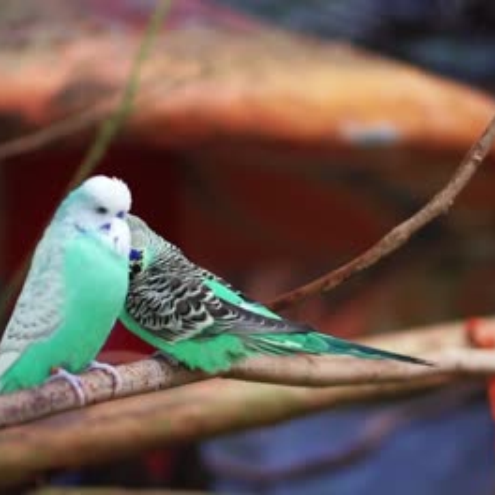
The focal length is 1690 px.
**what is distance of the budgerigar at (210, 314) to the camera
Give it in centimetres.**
67.3 centimetres

